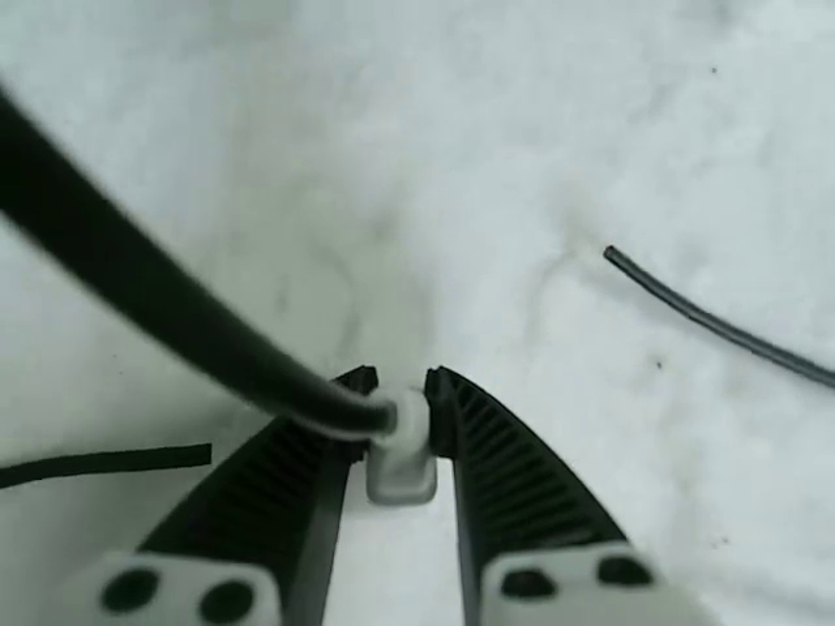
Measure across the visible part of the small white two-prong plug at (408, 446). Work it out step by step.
Real size ~ 1.2 cm
Endpoints: (371, 446), (429, 446)
Size in pixels = 429 - 371 = 58 px
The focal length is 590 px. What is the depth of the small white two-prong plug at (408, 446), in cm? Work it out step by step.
Distance = focal length * real size / size in pixels = 590 * 1.2 / 58 = 12.2 cm
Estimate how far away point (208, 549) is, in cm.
8.2
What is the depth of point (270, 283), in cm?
15.7
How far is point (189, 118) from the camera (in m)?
0.156
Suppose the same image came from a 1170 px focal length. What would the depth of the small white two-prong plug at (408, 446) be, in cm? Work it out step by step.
Distance = focal length * real size / size in pixels = 1170 * 1.2 / 58 = 24.2 cm
